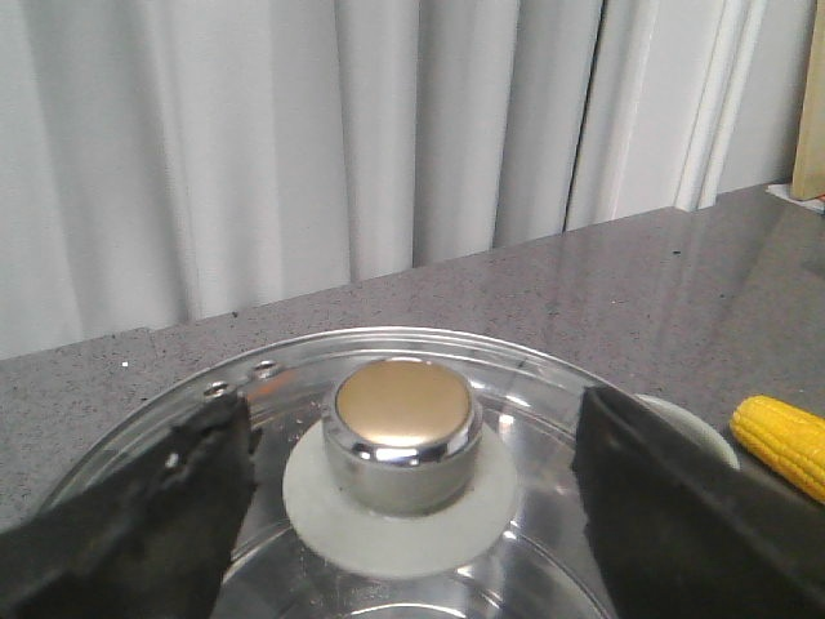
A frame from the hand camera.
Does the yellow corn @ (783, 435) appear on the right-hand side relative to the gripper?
yes

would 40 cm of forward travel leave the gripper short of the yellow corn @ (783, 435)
no

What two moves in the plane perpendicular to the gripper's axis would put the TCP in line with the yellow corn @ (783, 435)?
24.1 cm to the right, 16.3 cm down

